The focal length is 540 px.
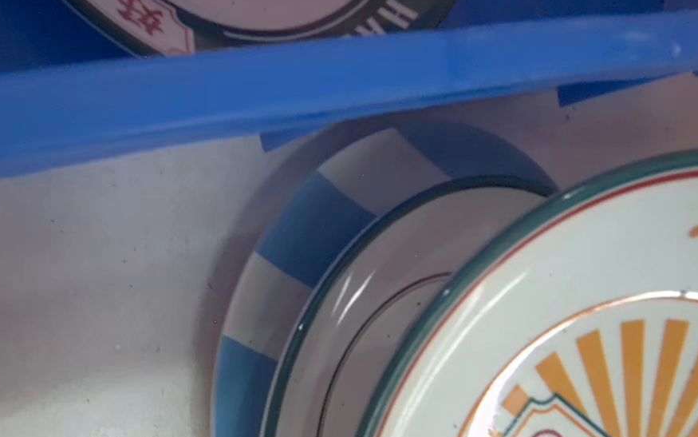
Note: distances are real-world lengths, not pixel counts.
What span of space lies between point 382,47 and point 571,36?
0.169 feet

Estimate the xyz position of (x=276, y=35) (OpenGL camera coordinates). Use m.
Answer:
(-0.025, 0.054, -0.181)

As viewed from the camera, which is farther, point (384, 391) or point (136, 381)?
point (136, 381)

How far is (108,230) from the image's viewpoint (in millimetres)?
168

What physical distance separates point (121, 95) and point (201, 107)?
0.044ft

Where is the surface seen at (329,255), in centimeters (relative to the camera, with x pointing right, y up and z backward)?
(-0.9, -1.3, -20.3)

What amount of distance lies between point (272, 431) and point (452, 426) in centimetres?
5.2

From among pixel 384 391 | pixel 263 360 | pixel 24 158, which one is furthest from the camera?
pixel 263 360

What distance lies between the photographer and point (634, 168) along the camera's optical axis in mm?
158

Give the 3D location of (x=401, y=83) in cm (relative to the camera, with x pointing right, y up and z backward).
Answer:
(0.8, 2.4, -11.5)

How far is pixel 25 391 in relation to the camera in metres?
0.148

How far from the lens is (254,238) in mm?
199

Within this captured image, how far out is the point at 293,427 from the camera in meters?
0.170

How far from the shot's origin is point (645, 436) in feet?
0.590

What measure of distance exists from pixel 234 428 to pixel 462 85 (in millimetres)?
120

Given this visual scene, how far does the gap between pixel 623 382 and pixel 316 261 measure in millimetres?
95

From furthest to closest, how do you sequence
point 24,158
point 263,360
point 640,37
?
point 263,360 > point 640,37 > point 24,158

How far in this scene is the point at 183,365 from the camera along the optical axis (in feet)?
0.591

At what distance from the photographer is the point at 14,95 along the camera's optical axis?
73 millimetres

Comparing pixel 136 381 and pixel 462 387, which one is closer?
pixel 462 387

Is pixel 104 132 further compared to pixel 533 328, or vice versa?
pixel 533 328

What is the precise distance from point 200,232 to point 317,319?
0.167 feet

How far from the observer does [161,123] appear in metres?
0.085
